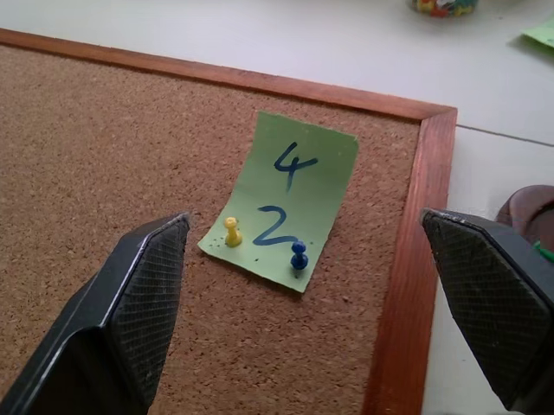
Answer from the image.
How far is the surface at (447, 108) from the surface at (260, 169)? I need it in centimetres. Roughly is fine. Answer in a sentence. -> The vector from the surface at (447, 108) to the surface at (260, 169) has a length of 12 centimeters.
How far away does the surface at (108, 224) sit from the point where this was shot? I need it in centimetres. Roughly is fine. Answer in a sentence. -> The range from the camera to the surface at (108, 224) is 16 centimeters.
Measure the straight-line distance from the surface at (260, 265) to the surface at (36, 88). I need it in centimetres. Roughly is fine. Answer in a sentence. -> The surface at (260, 265) and the surface at (36, 88) sit about 21 centimeters from each other.
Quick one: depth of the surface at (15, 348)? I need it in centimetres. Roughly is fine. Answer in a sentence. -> The surface at (15, 348) lies at roughly 13 centimeters from the camera.
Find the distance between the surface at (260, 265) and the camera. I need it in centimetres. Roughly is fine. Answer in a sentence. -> The surface at (260, 265) has a depth from the camera of 14 centimeters.
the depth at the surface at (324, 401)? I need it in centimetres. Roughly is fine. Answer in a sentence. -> The distance between the lens and the surface at (324, 401) is 11 centimeters.
